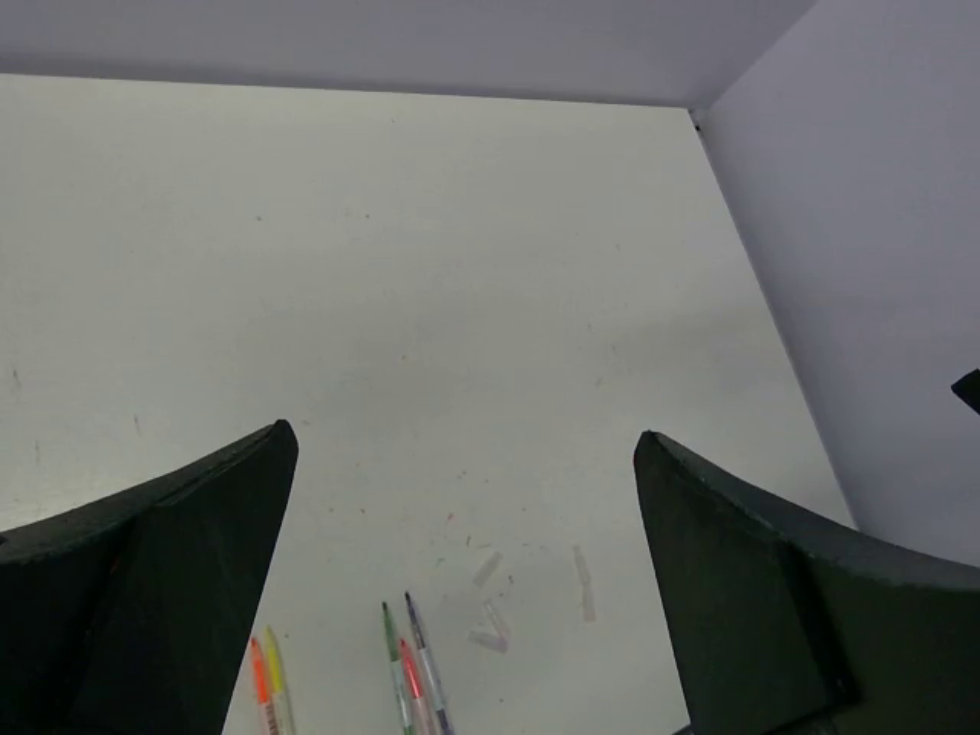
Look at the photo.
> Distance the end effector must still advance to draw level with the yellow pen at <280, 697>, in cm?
0.9
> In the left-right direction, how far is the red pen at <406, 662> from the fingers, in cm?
left 6.0
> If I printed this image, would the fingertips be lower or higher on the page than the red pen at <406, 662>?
higher
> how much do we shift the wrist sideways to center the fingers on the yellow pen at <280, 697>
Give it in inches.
left 5.7
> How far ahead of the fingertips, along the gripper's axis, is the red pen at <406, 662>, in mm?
43
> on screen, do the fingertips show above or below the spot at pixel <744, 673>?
above
